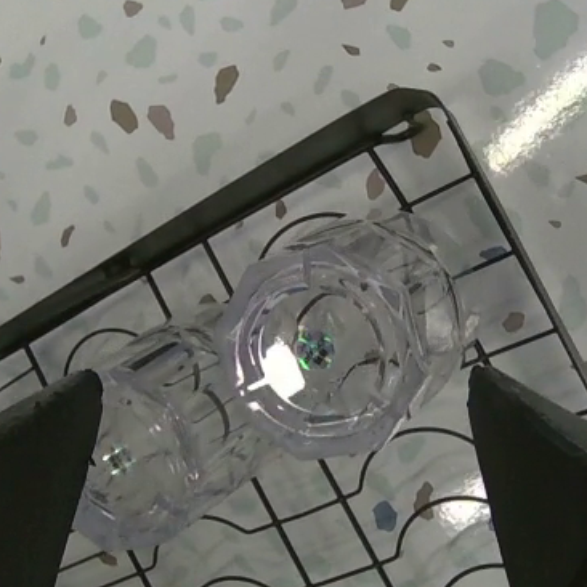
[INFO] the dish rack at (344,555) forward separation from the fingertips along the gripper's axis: 23 mm.
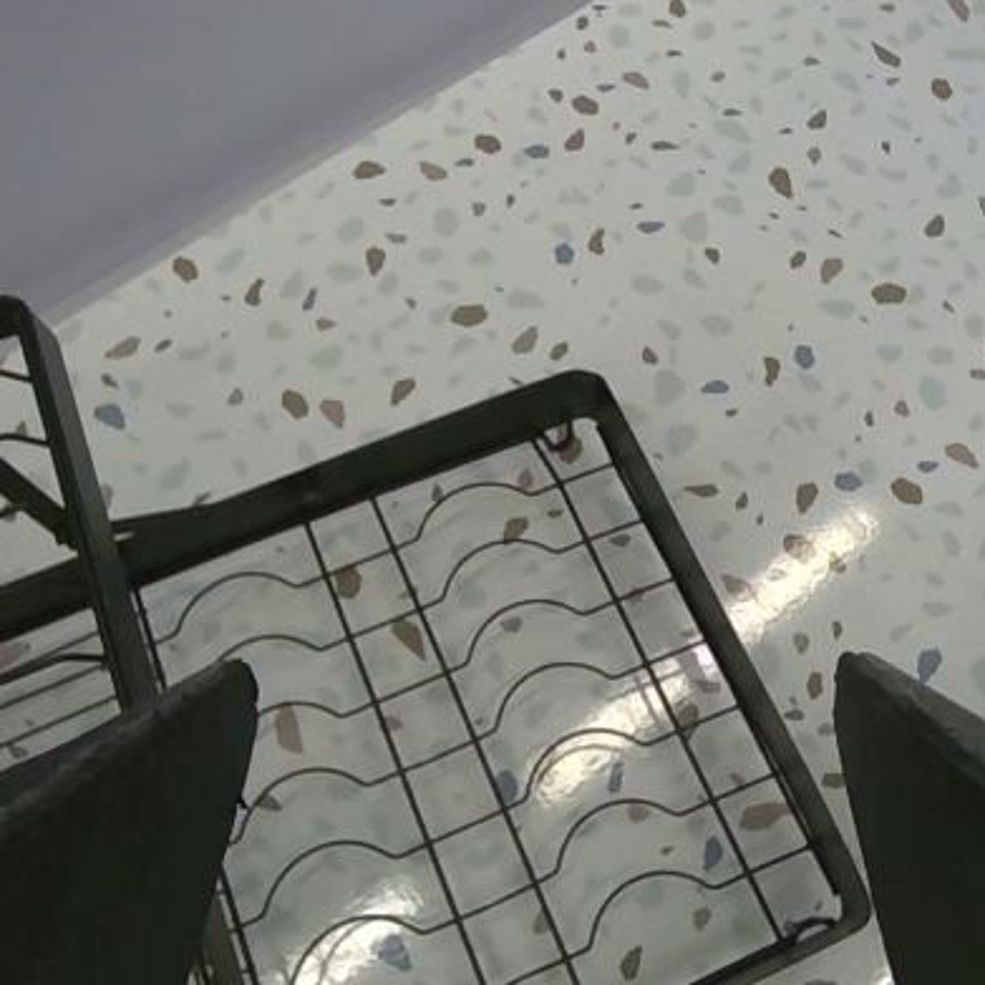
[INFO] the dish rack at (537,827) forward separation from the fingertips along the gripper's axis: 116 mm.
